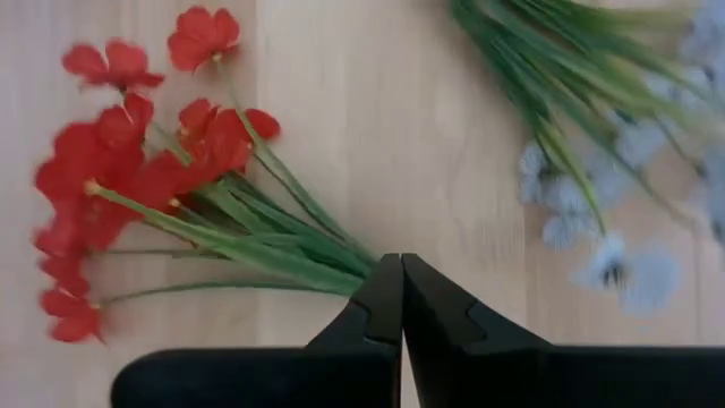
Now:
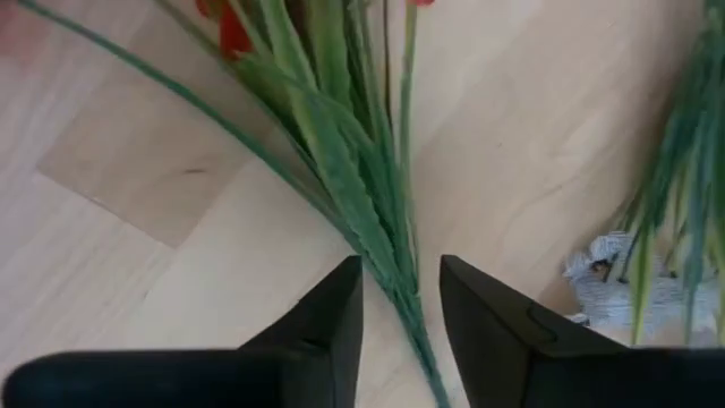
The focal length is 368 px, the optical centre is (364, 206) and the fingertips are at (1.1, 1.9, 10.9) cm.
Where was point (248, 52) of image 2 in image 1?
[198, 245]
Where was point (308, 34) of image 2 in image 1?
[225, 212]
